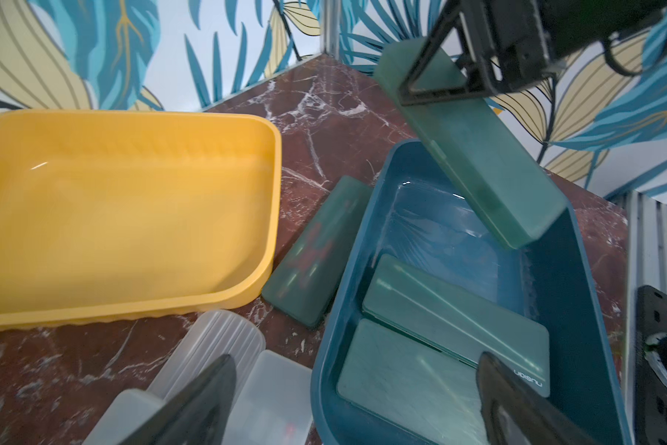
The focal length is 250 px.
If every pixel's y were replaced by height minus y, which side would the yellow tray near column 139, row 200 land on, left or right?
left
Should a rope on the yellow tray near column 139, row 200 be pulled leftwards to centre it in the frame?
no
